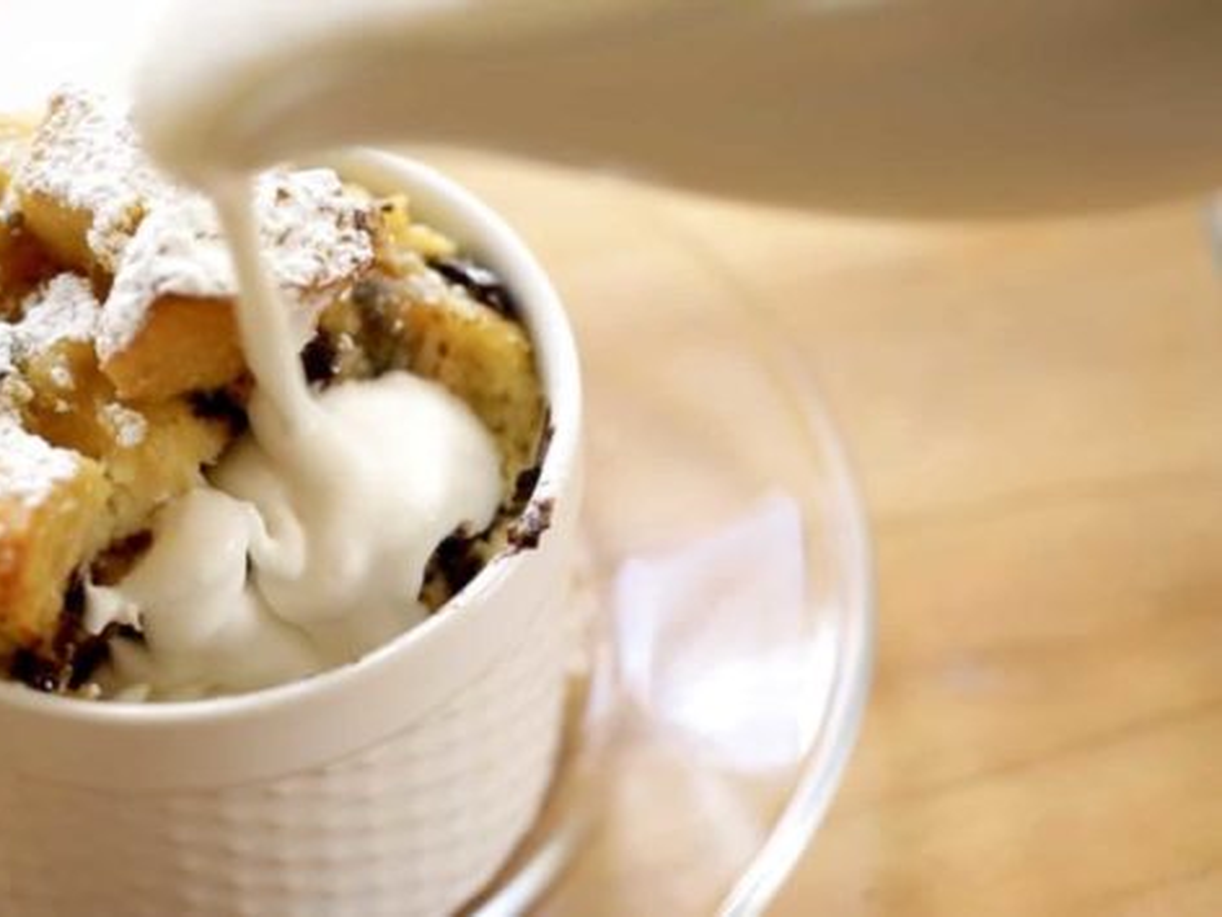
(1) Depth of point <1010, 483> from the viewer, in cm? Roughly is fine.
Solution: Looks like 43 cm.
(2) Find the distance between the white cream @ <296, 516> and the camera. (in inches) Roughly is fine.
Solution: The depth is 14 in.
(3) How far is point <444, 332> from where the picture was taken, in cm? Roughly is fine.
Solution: Depth: 37 cm.
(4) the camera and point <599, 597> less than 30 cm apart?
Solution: no
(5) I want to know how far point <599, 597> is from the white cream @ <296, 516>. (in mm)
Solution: Somewhere around 80 mm.
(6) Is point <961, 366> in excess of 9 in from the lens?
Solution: yes
